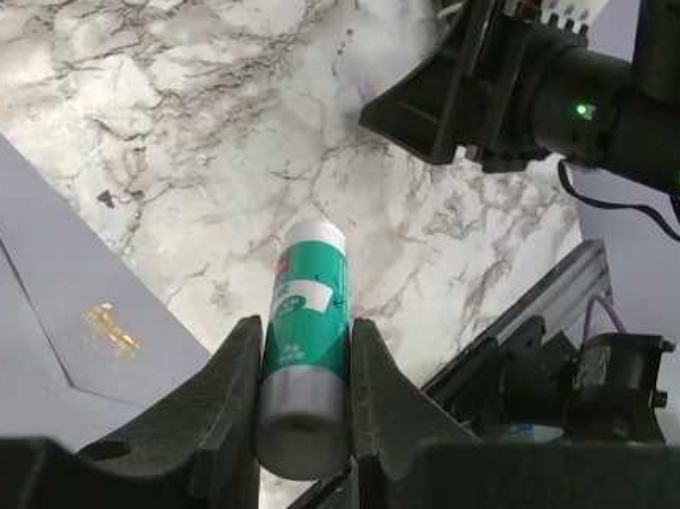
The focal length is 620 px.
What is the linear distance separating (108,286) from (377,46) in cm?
27.8

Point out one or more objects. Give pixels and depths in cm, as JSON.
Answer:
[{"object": "green-and-white glue stick", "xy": [308, 303], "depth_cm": 13.9}]

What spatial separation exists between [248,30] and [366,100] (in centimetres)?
11.4

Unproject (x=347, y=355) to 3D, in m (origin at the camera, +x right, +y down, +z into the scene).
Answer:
(0.002, 0.021, 0.129)

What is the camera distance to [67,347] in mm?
277

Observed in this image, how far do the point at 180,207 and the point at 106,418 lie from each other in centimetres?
11.2

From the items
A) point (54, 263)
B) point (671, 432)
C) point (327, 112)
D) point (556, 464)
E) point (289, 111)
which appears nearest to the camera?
point (556, 464)

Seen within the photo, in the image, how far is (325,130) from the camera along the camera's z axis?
1.367ft

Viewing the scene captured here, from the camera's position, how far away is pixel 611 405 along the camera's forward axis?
0.476 meters

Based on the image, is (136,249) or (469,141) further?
(469,141)

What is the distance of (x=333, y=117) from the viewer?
1.387 feet

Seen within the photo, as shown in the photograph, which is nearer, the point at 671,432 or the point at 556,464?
the point at 556,464

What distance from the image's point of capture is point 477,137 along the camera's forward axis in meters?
0.352

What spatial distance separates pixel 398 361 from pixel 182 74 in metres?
0.260

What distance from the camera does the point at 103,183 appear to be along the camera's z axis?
295 mm

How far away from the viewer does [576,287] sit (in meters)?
0.736

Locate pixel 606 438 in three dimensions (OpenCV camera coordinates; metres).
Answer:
(0.207, 0.144, 0.479)

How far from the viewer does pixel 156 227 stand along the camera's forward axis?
1.038 ft
